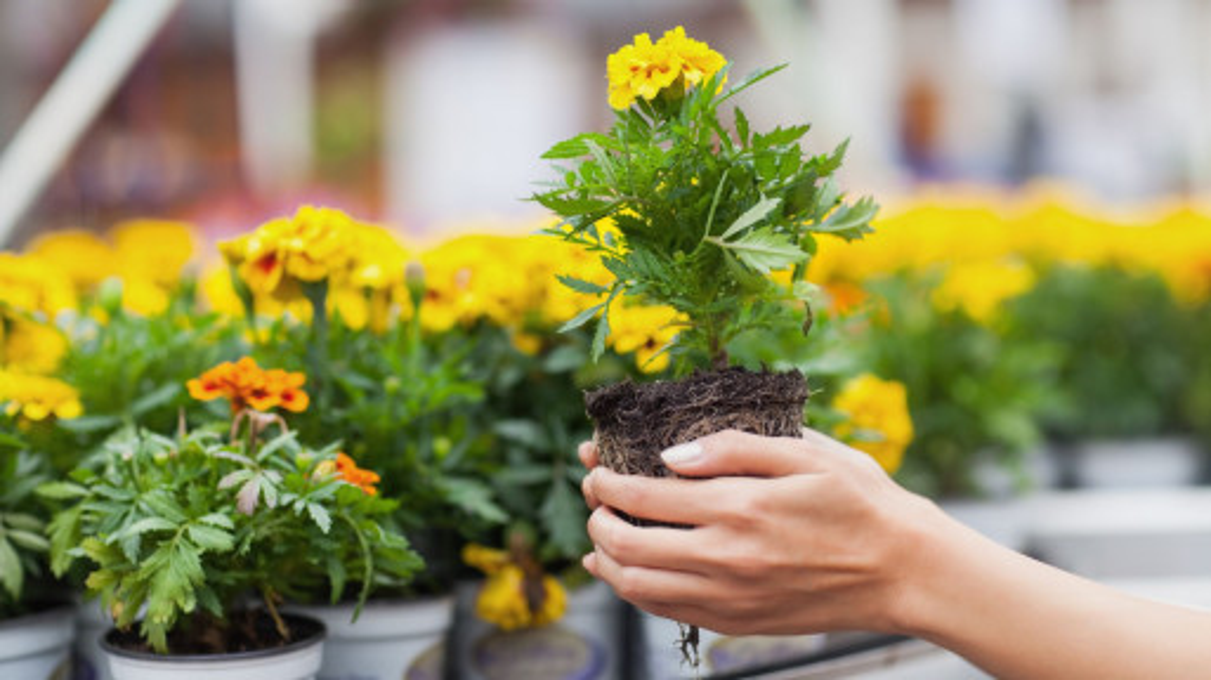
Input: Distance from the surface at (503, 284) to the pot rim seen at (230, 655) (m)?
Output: About 0.304 meters.
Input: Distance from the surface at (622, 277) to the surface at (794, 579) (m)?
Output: About 0.148 meters.
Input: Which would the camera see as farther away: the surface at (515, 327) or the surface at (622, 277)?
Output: It would be the surface at (515, 327).
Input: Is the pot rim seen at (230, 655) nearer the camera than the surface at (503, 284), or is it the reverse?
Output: The pot rim seen at (230, 655), I think.
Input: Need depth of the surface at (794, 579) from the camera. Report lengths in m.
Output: It's about 0.768 meters away.
